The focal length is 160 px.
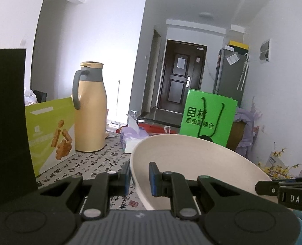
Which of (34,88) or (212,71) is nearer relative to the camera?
(34,88)

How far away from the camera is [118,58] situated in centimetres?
282.5

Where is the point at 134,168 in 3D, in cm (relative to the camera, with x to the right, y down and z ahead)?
(-1.5, 4.3, 14.9)

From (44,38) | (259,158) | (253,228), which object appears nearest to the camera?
(253,228)

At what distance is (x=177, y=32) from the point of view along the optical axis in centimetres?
454.3

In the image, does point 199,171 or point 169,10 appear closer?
point 199,171

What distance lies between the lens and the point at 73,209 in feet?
0.220

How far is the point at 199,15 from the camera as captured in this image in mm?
3439

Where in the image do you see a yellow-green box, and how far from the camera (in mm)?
(51, 132), 415 mm

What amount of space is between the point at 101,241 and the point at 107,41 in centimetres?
327.3

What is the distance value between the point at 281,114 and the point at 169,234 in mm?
1942

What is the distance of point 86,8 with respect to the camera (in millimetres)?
2691

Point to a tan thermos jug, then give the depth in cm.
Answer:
(90, 108), 53.3 cm

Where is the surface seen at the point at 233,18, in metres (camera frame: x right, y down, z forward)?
(1.950, -2.423, 2.883)

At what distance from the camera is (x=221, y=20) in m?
3.329

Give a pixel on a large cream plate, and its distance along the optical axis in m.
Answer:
(190, 161), 0.228 m

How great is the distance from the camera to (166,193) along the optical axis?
96mm

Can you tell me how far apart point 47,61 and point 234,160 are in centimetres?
435.2

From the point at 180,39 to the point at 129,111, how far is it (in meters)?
3.077

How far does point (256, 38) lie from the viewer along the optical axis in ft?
7.274
